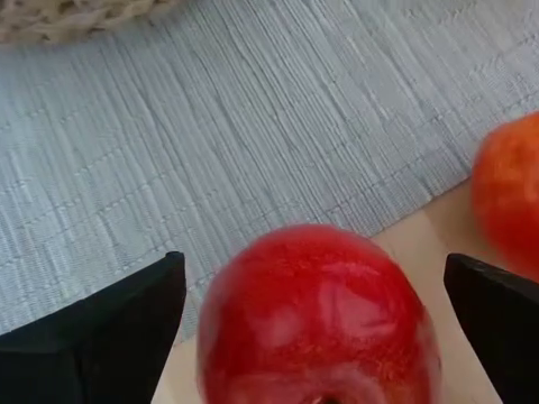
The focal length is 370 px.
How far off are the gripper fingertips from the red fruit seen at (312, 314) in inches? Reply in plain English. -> From the fingertips, the distance to the red fruit seen at (312, 314) comes to 1.1 inches.
